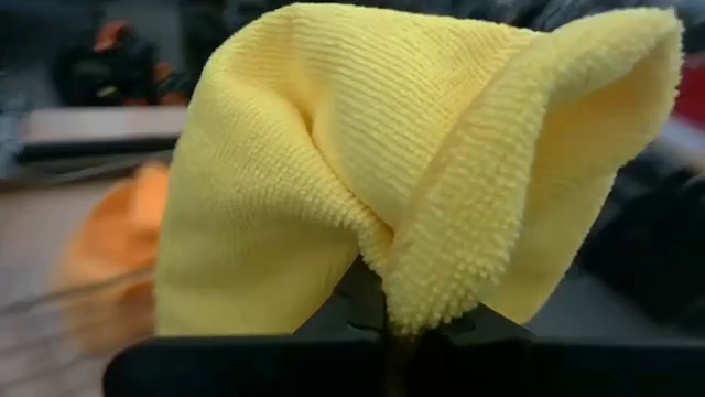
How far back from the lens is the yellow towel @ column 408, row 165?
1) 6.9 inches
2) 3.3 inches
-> 2)
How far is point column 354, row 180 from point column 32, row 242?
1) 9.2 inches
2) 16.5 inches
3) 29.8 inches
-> 2)
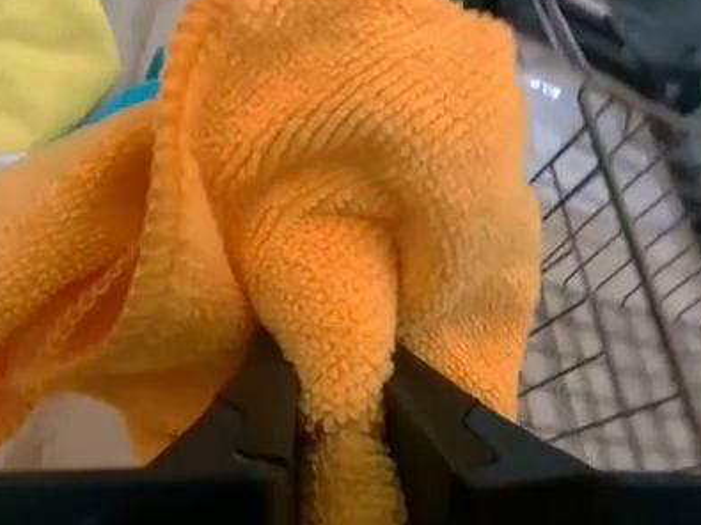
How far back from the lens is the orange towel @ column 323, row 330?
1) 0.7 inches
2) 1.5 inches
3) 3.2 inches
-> 3)
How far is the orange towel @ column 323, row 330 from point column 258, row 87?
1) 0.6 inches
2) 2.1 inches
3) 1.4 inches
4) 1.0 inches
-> 3)
